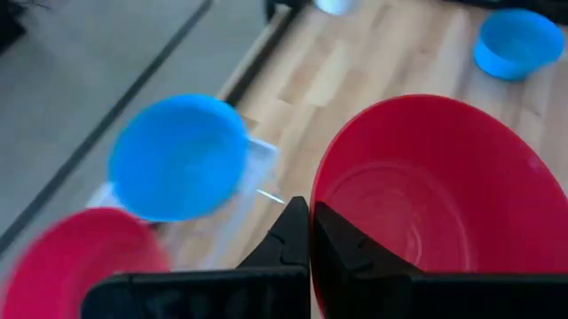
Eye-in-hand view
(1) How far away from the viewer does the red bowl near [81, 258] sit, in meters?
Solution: 0.239 m
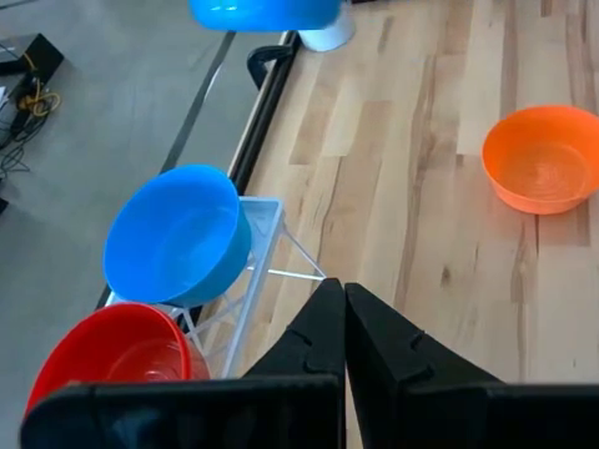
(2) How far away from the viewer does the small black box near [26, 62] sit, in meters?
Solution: 2.860 m
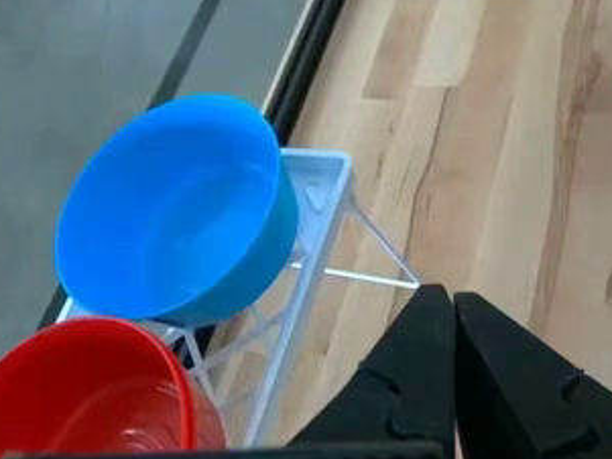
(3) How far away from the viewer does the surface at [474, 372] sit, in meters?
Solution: 0.084 m
